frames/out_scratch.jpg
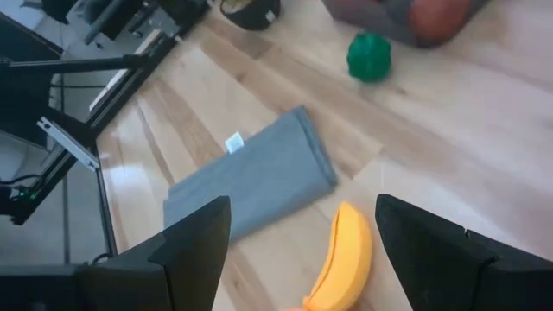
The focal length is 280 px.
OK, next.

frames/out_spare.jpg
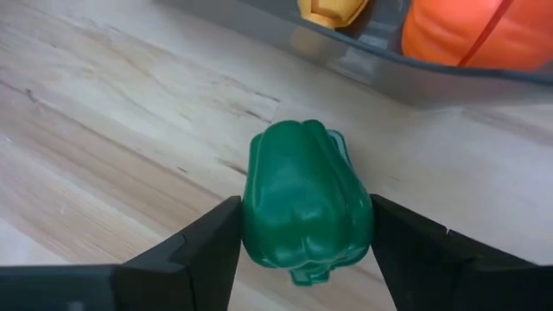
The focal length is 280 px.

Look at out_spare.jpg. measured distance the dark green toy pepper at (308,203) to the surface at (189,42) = 10.1 cm.
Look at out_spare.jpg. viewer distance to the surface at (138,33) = 14.2 cm.
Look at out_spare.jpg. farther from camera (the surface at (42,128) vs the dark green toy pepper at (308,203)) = The surface at (42,128).
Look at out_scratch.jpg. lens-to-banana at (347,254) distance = 22.0 cm.
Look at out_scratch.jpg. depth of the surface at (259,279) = 28.6 cm.
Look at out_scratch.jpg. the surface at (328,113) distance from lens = 32.7 cm.
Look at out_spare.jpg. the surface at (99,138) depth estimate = 15.0 cm.
